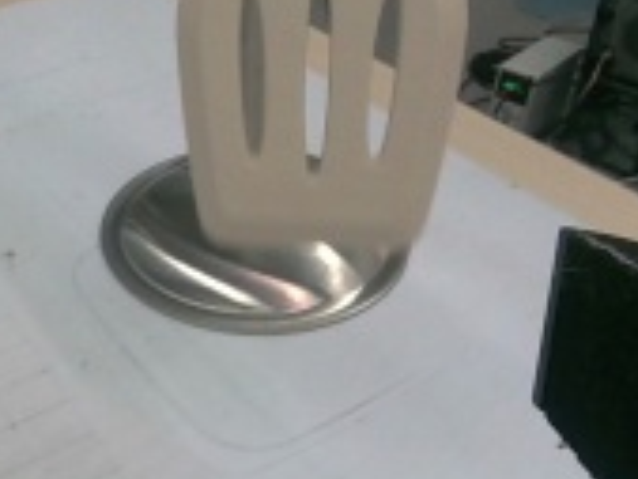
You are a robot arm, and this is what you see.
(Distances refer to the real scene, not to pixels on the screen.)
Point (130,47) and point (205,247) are 24.6 centimeters apart.
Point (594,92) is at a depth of 165.8 centimeters.
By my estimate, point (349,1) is 21.7 centimeters from the camera.
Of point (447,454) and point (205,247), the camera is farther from point (205,247).
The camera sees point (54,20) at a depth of 59.8 centimeters.
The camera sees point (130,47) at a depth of 56.7 centimeters.
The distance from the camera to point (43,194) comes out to 41.5 centimeters.
